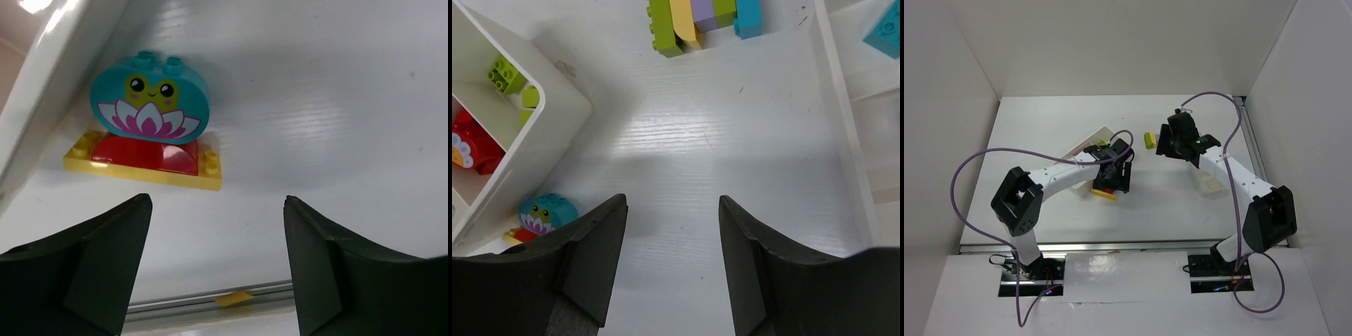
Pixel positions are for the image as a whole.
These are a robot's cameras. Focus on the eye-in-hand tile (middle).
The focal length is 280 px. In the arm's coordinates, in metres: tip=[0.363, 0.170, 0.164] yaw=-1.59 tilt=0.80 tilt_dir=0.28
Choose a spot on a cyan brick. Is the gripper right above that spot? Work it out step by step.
Cyan brick: at (886, 32)
Going straight down, the gripper lands at: (717, 169)
Error right in the picture ≈ 0.135 m
Error up in the picture ≈ 0.118 m
Picture right, in the arm's axes = (cos(yaw), sin(yaw)) = (cos(-1.59), sin(-1.59)) = (-0.019, -1.000)
Picture up, in the arm's axes = (-sin(yaw), cos(yaw)) = (1.000, -0.019)
Move = error right · picture right + error up · picture up = 0.135 · (-0.019, -1.000) + 0.118 · (1.000, -0.019) = (0.115, -0.137) m
New position = tip + move = (0.363, 0.170) + (0.115, -0.137) = (0.478, 0.033) m
Length of the move = √(0.115² + (-0.137)²) = 0.179 m
Lined up (within 0.02 m)? 0.179 ≥ 0.02, so no
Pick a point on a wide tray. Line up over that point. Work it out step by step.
Wide tray: at (558, 106)
Going straight down, the gripper lands at: (717, 169)
Error right in the picture ≈ -0.134 m
Error up in the picture ≈ 0.061 m
Picture right, in the arm's axes = (cos(yaw), sin(yaw)) = (cos(-1.59), sin(-1.59)) = (-0.019, -1.000)
Picture up, in the arm's axes = (-sin(yaw), cos(yaw)) = (1.000, -0.019)
Move = error right · picture right + error up · picture up = -0.134 · (-0.019, -1.000) + 0.061 · (1.000, -0.019) = (0.064, 0.133) m
New position = tip + move = (0.363, 0.170) + (0.064, 0.133) = (0.427, 0.303) m
Length of the move = √(0.064² + 0.133²) = 0.148 m
Lined up before the move (within 0.02 m)? 0.148 ≥ 0.02, so no
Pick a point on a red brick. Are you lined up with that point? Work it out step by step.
Red brick: at (473, 146)
Going straight down, the gripper lands at: (717, 169)
Error right in the picture ≈ -0.250 m
Error up in the picture ≈ 0.023 m
Picture right, in the arm's axes = (cos(yaw), sin(yaw)) = (cos(-1.59), sin(-1.59)) = (-0.019, -1.000)
Picture up, in the arm's axes = (-sin(yaw), cos(yaw)) = (1.000, -0.019)
Move = error right · picture right + error up · picture up = -0.250 · (-0.019, -1.000) + 0.023 · (1.000, -0.019) = (0.028, 0.250) m
New position = tip + move = (0.363, 0.170) + (0.028, 0.250) = (0.391, 0.420) m
Length of the move = √(0.028² + 0.250²) = 0.252 m
Lined up (within 0.02 m)? 0.252 ≥ 0.02, so no
